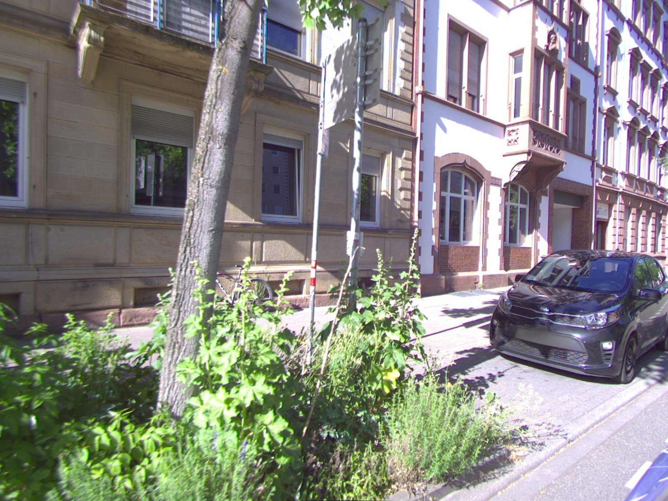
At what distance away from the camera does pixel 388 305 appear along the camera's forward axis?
9.03 metres

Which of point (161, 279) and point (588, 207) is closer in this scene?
point (161, 279)

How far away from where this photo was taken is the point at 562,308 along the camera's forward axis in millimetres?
4860

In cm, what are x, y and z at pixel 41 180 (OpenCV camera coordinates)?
(-402, -93, 579)

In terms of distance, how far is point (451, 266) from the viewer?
1187 centimetres

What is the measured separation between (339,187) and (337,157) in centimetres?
63

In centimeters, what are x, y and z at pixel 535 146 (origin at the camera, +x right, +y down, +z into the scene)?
(637, -315, 1286)

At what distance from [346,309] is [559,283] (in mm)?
4016

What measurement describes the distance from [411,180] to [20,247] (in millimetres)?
8029

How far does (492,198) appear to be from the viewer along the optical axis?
1292 cm

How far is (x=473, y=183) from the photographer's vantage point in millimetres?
13069

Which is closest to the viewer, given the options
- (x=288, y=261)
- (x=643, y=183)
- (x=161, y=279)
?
(x=161, y=279)

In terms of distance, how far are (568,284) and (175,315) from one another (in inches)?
231

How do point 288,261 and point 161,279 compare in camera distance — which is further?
point 288,261

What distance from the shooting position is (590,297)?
4.80 meters

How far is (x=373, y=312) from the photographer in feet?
26.8

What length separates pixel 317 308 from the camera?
829 centimetres

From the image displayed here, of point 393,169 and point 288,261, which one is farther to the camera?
point 393,169

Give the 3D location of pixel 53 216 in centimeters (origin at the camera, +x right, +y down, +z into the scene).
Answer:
(-389, -46, 585)

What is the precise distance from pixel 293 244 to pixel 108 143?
684 centimetres

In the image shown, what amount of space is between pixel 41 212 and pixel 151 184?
526cm

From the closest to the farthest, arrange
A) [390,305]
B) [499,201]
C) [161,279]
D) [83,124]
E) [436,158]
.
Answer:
1. [83,124]
2. [161,279]
3. [390,305]
4. [436,158]
5. [499,201]

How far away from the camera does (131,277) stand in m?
6.50
